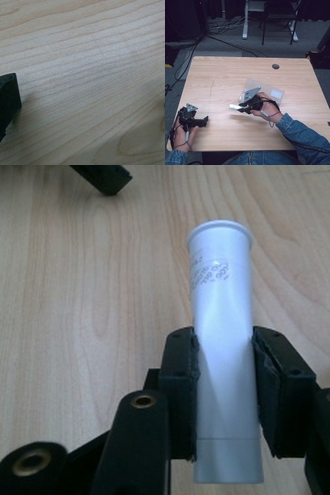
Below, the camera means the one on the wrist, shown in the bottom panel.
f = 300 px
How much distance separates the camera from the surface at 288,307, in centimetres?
Maybe 17.0cm.
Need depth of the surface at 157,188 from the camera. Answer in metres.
Approximately 0.224m.
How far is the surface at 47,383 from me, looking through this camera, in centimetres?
That's 15.7cm.
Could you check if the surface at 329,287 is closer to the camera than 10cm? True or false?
False
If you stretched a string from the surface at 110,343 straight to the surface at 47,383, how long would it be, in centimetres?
About 3.7cm, straight-line.
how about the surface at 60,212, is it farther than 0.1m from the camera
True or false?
True
